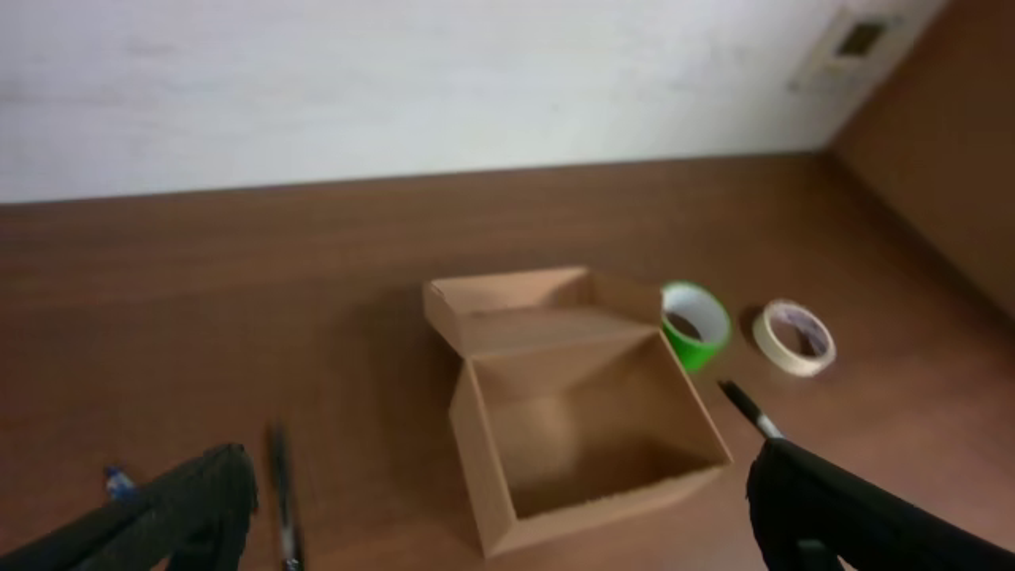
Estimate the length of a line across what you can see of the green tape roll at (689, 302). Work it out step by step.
Real span ≈ 9.6 cm
Edges: (671, 283), (713, 354)
Span in the image = √((713 − 671)² + (354 − 283)²) = 82 px
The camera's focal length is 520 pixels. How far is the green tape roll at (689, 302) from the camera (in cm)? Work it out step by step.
Distance from the camera = focal length × real span ÷ span in the image = 520 × 9.6 ÷ 82 = 60.9 cm
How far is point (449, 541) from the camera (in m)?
0.422
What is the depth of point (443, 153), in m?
0.683
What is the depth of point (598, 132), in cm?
75.5
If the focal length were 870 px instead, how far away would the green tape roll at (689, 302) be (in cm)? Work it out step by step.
Distance from the camera = focal length × real span ÷ span in the image = 870 × 9.6 ÷ 82 = 101.9 cm
